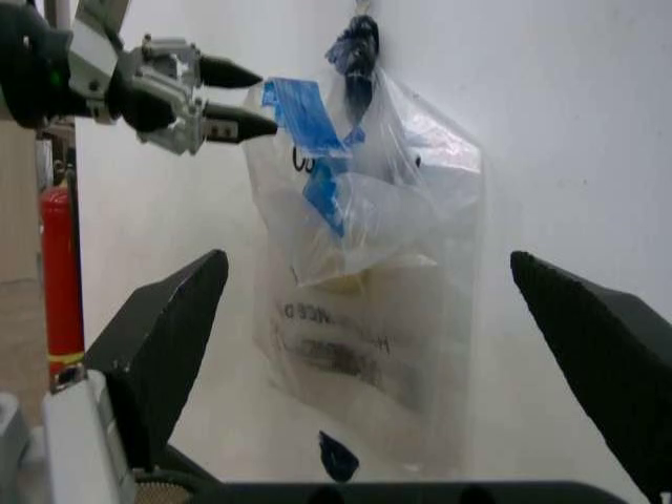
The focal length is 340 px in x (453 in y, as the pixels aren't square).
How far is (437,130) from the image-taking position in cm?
36.7

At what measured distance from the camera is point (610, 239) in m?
0.31

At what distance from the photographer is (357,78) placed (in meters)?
0.41

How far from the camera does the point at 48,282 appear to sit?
35.03 inches

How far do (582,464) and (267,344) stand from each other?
411 millimetres

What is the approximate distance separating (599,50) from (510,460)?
320 millimetres

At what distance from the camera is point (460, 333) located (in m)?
0.37

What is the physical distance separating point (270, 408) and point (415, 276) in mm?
302

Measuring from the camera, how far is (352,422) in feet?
1.54

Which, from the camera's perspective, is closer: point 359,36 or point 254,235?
point 359,36

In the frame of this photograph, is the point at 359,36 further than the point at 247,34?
No

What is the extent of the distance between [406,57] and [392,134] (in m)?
0.07

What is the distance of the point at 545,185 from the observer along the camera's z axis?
33.6 centimetres

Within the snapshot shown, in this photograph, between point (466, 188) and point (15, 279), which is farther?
point (15, 279)

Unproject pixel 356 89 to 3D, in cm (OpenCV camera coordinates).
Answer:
(3.1, -15.2, 41.7)

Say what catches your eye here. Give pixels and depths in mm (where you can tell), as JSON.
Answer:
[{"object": "garbage bag", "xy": [368, 261]}, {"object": "red fire extinguisher", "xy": [62, 278], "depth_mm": 881}]

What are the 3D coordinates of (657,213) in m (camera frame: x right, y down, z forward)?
(0.288, -0.027, 0.295)

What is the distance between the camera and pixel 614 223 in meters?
0.31
